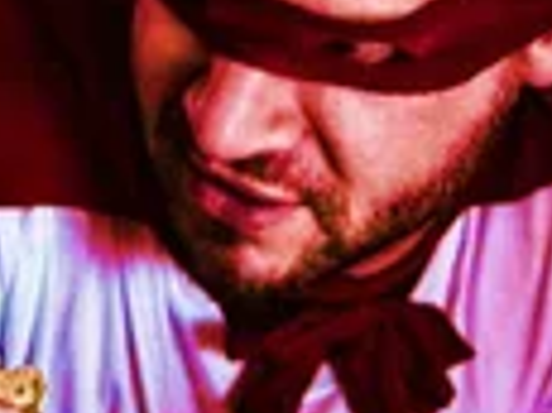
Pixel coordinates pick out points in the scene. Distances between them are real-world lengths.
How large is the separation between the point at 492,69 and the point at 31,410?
0.86 feet

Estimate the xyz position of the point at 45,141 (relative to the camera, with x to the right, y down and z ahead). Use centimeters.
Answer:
(-11, -3, 112)

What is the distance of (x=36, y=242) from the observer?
113cm

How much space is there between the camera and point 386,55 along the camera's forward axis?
1062mm

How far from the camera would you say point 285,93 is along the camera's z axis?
3.50 feet

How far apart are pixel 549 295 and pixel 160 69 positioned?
0.22 metres

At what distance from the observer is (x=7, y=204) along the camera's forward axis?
1.12 metres

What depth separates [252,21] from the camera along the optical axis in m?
1.05

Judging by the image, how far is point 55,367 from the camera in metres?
1.15

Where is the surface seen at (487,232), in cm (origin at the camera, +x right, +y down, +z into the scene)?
(10, 1, 115)

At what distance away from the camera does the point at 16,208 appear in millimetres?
1125

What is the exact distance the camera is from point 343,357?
1.15 meters

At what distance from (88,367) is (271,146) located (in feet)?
0.51

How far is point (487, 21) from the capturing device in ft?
3.51

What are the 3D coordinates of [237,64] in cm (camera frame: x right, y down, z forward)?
(-2, -6, 107)
